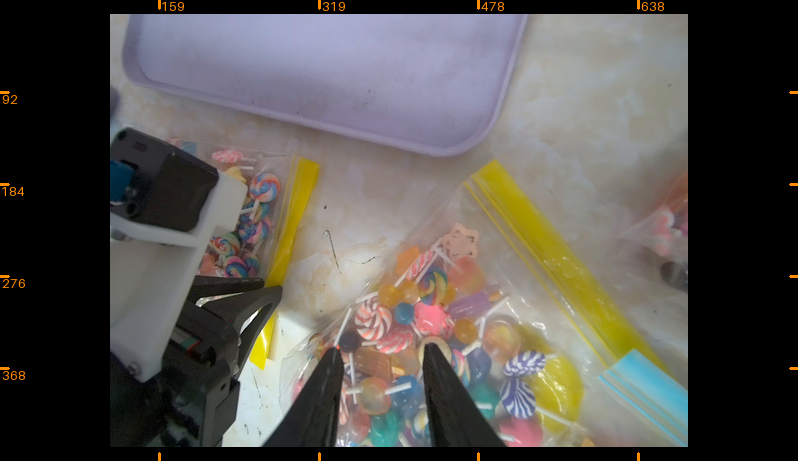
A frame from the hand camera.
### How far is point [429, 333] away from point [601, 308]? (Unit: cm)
11 cm

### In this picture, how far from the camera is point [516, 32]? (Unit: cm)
17 cm

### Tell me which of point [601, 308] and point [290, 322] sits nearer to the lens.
Point [601, 308]

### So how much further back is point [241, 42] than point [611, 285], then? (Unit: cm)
6 cm

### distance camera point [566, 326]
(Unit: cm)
17 cm

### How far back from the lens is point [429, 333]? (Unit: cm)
17 cm

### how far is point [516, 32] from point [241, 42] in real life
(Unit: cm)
24 cm

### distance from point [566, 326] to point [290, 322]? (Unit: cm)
21 cm

